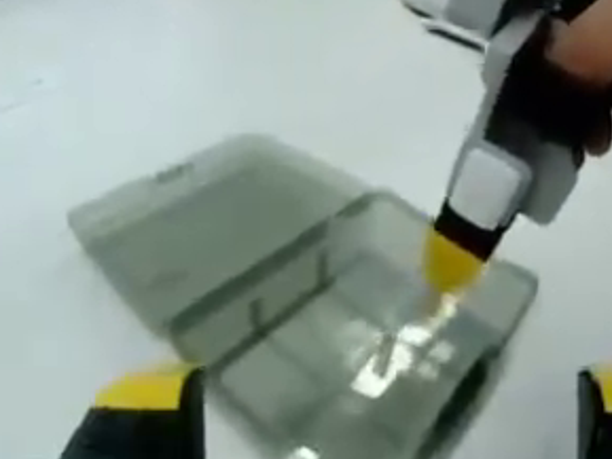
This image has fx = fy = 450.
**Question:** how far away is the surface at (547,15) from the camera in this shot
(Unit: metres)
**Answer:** About 0.120 m.

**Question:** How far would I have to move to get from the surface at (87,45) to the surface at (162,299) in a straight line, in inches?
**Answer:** 19.1 in or so.

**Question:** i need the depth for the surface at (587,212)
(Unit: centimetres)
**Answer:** 35.9 cm, roughly.

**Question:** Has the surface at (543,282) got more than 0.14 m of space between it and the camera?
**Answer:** yes

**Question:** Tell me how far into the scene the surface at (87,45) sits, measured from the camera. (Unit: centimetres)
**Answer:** It's 54.2 cm away.

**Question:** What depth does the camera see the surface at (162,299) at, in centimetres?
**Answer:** The depth is 22.6 cm.

